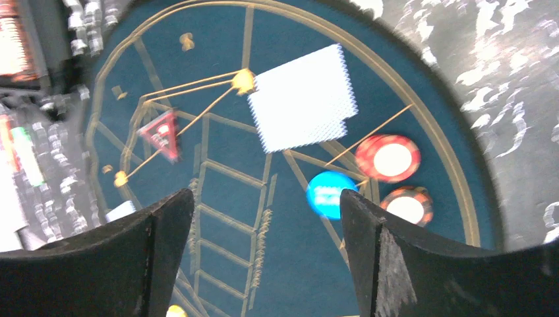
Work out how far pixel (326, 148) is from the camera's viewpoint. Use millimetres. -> 274 millimetres.
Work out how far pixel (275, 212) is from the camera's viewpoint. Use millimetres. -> 327 millimetres.
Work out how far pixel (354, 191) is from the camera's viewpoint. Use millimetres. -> 139 millimetres.
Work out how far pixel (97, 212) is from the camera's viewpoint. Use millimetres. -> 530 millimetres.
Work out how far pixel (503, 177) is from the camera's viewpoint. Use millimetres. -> 219 millimetres.
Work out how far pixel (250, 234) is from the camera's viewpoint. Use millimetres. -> 355 millimetres.
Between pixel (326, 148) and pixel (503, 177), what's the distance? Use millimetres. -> 143 millimetres.
